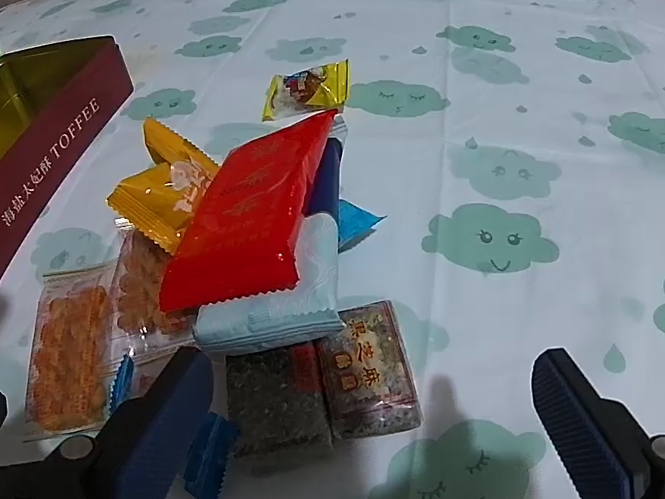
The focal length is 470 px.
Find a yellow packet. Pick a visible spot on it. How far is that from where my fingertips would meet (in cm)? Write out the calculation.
Where the fingertips would meet: pixel (372, 349), depth ~ 12.9 cm
Yellow packet: pixel (312, 88), depth ~ 29.1 cm
Forward = object depth - fingertip depth = 29.1 - 12.9 = 16.2 cm
Right of the fingertips ~ -3.7 cm
Down from the fingertips ~ -12.2 cm
Straight-line distance = sqrt(forward**2 + right**2 + down**2) = sqrt(16.2**2 + (-3.7)**2 + (-12.2)**2) = 20.6 cm
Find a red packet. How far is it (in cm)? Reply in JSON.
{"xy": [237, 246], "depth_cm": 15.8}
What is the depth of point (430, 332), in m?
0.196
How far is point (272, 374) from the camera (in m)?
0.159
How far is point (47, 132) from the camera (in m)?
0.253
